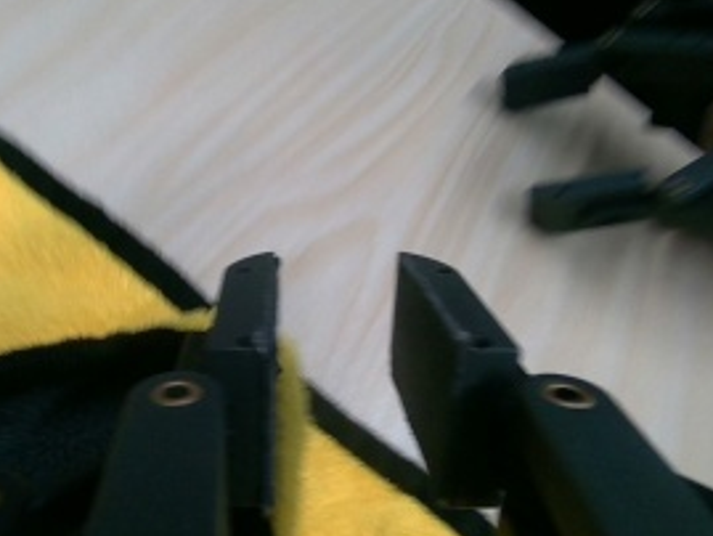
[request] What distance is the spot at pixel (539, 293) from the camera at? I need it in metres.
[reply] That's 0.223 metres.
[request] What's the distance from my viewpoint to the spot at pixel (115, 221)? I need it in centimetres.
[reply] Estimated at 15.0 centimetres.
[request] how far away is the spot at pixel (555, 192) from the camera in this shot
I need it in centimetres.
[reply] Approximately 21.9 centimetres.
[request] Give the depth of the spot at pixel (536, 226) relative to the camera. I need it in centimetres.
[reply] Close to 24.2 centimetres.
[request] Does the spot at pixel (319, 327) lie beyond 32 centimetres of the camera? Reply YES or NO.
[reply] NO
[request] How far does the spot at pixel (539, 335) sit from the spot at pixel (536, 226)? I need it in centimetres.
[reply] Approximately 5.2 centimetres.
